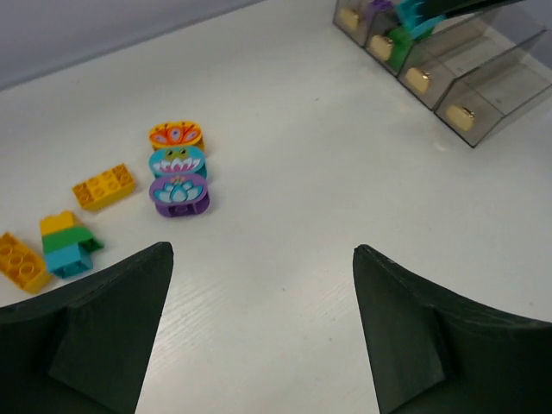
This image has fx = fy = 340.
**what's the real distance the surface at (x=417, y=78) to the surface at (x=455, y=326)**
Approx. 48.8 cm.

**Along the viewing direction, how far away is the surface at (x=64, y=142)?**
Approx. 42.3 cm.

**depth check: the surface at (x=276, y=272) beyond the surface at (x=381, y=136)? Return a boolean.**
False

**camera to the surface at (x=455, y=326) distance pls**
Approx. 6.6 cm.

